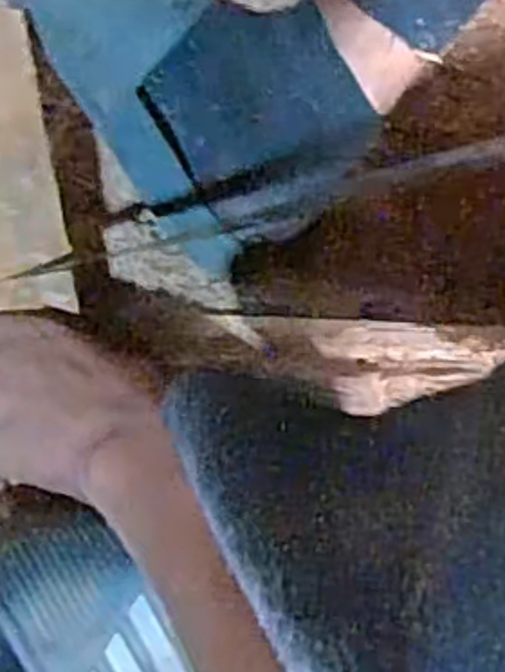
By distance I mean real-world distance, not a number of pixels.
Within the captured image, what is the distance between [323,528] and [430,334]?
0.348 metres

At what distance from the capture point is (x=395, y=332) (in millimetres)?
567

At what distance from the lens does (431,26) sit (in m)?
0.506

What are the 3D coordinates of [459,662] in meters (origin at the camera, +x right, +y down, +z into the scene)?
(0.038, 0.058, 0.197)

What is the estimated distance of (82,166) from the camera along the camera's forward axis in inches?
23.51

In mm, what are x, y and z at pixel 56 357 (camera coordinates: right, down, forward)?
(-88, 8, 475)

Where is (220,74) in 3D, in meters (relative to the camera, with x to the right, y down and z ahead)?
(-0.018, -0.147, 0.565)

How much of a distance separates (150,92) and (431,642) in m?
0.417

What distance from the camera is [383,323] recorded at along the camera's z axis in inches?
22.40

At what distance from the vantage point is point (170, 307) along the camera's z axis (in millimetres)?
589

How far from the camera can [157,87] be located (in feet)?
1.838

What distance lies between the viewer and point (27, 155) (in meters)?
0.507

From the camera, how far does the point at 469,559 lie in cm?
22.2

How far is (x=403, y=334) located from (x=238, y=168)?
13.1 centimetres

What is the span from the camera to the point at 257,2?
63.1 centimetres
